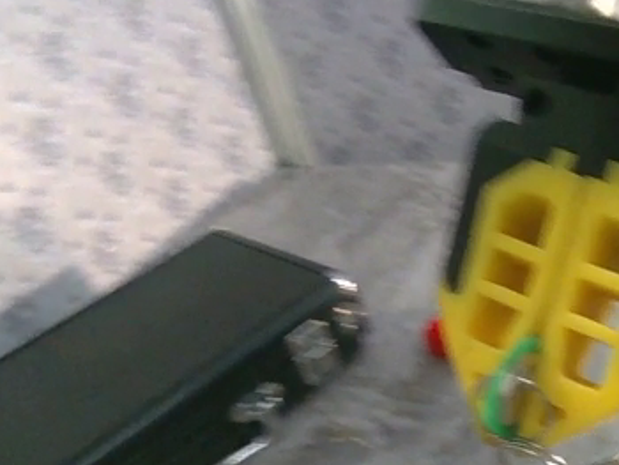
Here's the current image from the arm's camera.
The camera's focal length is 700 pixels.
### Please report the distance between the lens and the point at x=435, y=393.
44.3 cm

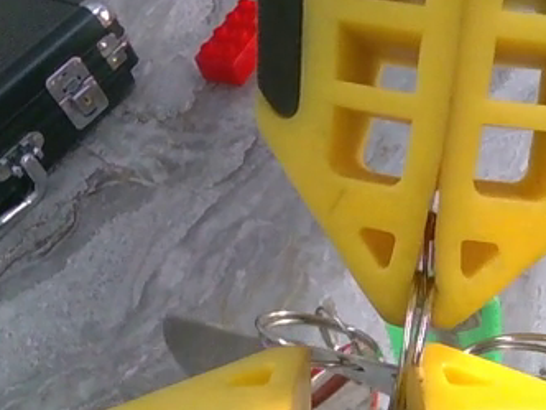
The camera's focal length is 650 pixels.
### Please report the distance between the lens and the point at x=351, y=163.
9.0 cm

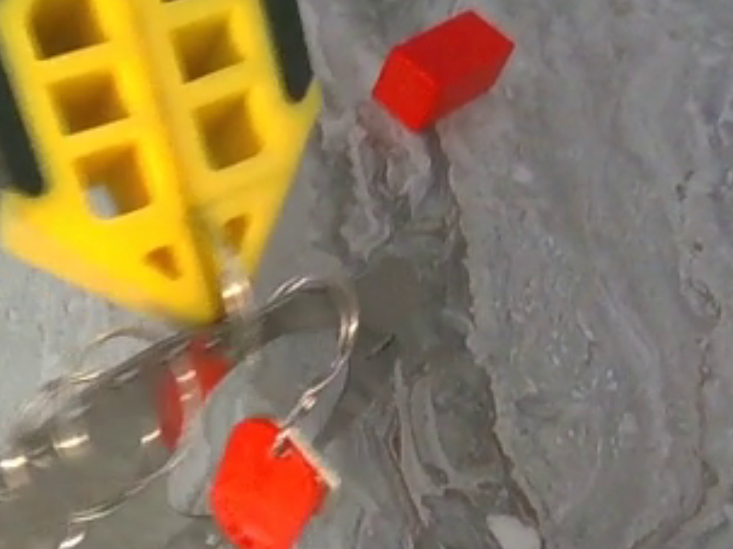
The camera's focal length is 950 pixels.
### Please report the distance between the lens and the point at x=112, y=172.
13.8 cm

